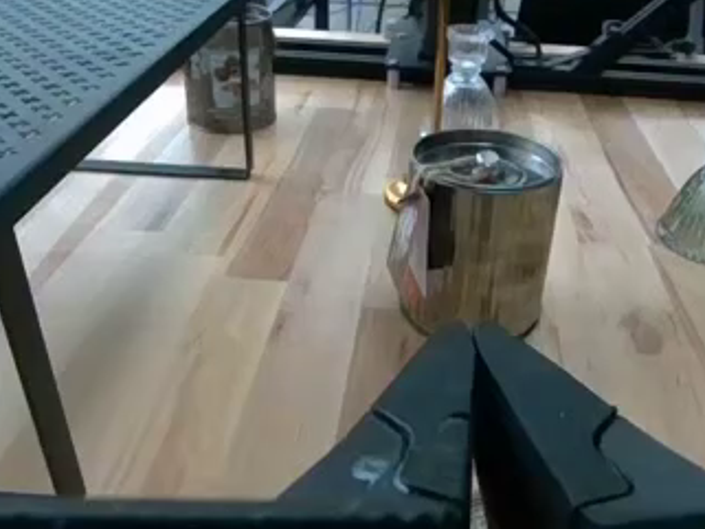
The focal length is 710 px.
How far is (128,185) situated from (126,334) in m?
0.18

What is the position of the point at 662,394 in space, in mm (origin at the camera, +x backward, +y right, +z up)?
(-340, 153, -64)

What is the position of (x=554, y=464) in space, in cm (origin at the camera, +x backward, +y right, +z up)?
(-6.5, 1.9, -1.8)

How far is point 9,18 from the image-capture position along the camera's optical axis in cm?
38.0

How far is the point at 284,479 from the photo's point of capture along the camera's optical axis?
11.80 inches

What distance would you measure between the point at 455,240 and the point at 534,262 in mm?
47

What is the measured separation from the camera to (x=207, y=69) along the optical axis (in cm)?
58.4

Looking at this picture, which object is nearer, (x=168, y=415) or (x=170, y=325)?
(x=168, y=415)

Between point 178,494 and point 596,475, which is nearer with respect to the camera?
point 596,475

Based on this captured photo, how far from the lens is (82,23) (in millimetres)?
376

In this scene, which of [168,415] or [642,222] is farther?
[642,222]

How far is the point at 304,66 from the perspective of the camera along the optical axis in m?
0.76

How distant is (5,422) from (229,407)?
0.320ft

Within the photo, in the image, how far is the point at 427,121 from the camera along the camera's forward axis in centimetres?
64.3

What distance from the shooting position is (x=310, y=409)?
333mm

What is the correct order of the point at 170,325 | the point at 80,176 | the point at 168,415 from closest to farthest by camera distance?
1. the point at 168,415
2. the point at 170,325
3. the point at 80,176

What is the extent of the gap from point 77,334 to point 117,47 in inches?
5.80

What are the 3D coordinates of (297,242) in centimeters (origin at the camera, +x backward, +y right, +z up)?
(-46.1, -3.4, 1.4)

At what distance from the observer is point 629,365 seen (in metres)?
0.36

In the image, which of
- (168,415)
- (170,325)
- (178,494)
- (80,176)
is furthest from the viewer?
(80,176)

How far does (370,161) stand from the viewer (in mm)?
566

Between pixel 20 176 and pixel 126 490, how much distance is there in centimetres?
13.9

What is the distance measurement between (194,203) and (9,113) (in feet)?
0.78
